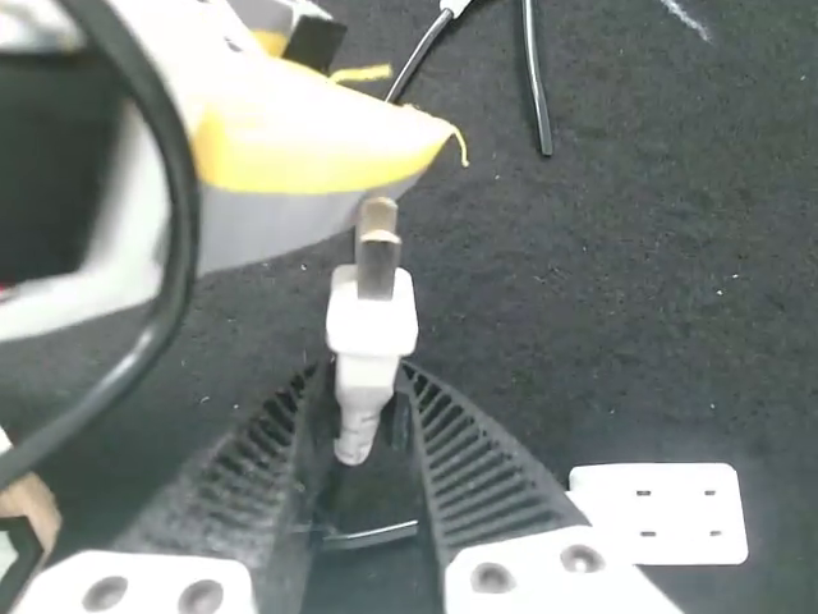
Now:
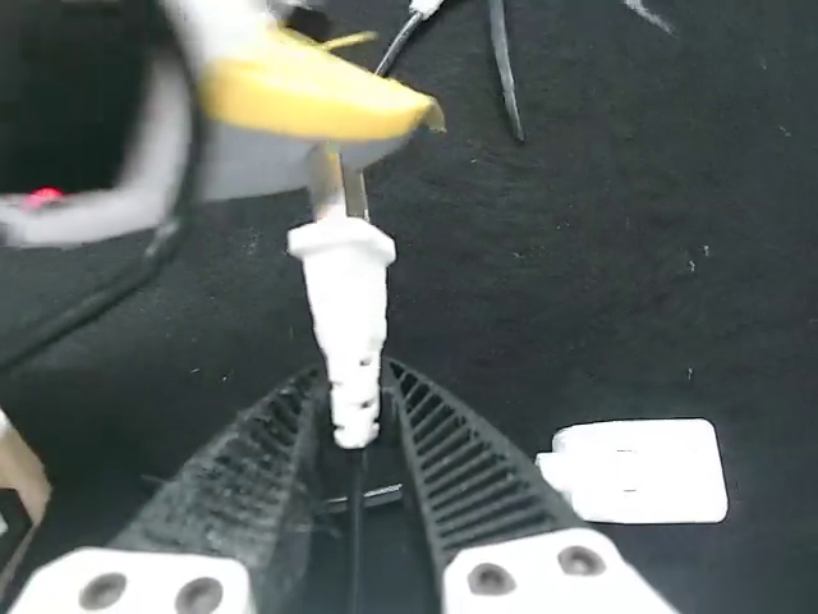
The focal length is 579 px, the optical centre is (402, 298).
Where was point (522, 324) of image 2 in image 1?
[542, 351]
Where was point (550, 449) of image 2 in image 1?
[566, 484]
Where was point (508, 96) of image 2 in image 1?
[534, 107]
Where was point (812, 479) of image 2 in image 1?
out of view
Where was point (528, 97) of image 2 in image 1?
[556, 107]
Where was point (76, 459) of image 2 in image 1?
[88, 484]
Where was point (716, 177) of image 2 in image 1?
[751, 196]
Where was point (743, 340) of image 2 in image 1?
[772, 372]
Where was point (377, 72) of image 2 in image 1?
[398, 79]
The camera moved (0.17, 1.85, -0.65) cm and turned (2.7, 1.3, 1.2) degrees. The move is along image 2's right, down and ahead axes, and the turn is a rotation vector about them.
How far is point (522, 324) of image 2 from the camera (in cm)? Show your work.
Match in image 1: (542, 351)
Lens distortion: small
With the camera's turn undone = (542, 351) rotated by (-2.7, -1.3, -1.2) degrees = (530, 375)
Shift in y = 375 - 324 = 51 px
Pixels from centre = 375 - 298 = 77 px
Depth = (focal length * move down - pixels from centre * move ahead) / shift = (579 * 1.85 - 77 * (-0.65)) / 51 = (1071.15 - (-50.05)) / 51 = 1121.2 / 51 = 22.0 cm
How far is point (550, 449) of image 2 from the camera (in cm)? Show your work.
Match in image 1: (566, 484)
Lens distortion: small
With the camera's turn undone = (566, 484) rotated by (-2.7, -1.3, -1.2) degrees = (559, 510)
Shift in y = 510 - 449 = 61 px
Pixels from centre = 510 - 298 = 212 px
Depth = (focal length * move down - pixels from centre * move ahead) / shift = (579 * 1.85 - 212 * (-0.65)) / 61 = (1071.15 - (-137.8)) / 61 = 1208.95 / 61 = 19.8 cm
